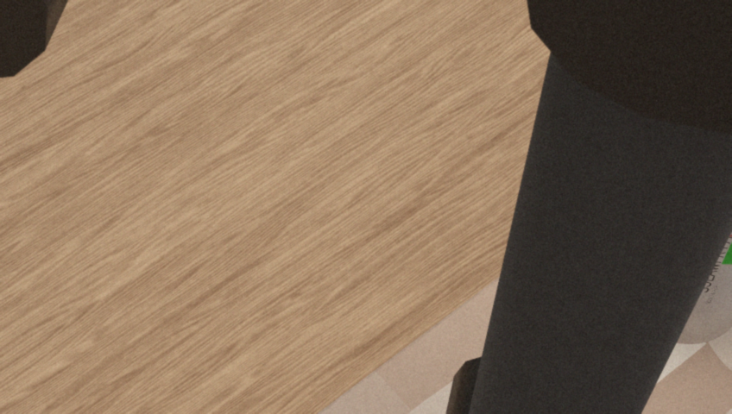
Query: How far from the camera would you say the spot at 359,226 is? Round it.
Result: 1.6 metres.
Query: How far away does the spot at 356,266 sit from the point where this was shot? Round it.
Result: 1.6 metres.
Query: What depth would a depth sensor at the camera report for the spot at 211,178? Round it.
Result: 1.7 metres.
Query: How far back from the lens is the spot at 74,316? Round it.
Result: 1.6 metres.
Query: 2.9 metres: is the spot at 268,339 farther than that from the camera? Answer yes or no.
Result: No.
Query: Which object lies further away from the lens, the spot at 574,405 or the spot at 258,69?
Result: The spot at 258,69.
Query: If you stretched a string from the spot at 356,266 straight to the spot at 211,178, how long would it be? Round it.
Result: 0.2 metres.
